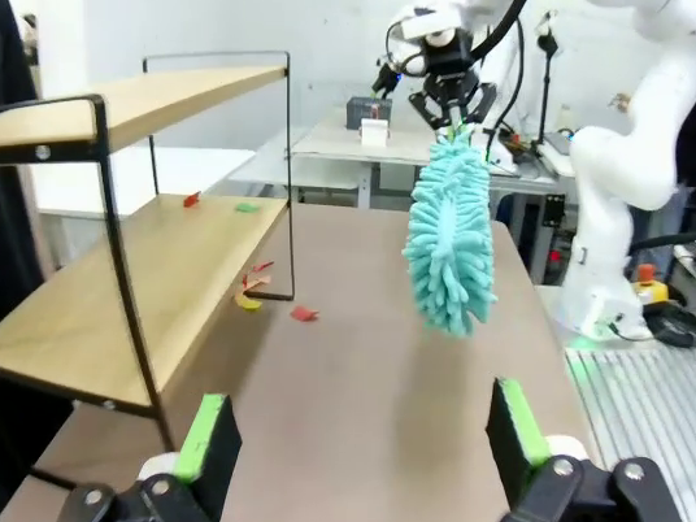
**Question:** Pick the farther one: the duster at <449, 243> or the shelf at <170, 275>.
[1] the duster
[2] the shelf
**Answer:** 2

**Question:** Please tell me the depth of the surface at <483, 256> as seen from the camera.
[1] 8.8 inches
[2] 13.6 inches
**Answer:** 2

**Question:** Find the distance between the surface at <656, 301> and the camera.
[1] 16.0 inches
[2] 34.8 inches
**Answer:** 2

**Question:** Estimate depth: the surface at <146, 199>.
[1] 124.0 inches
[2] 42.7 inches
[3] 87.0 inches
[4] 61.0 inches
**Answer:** 2

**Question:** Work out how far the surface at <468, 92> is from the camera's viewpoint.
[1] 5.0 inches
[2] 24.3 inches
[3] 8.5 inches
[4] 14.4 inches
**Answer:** 2

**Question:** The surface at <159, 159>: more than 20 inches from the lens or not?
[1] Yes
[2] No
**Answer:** 1

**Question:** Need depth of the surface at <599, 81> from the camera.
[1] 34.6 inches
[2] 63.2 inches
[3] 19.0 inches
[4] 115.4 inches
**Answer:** 4

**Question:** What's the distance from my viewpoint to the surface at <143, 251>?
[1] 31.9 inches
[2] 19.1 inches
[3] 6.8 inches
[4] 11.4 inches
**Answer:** 2

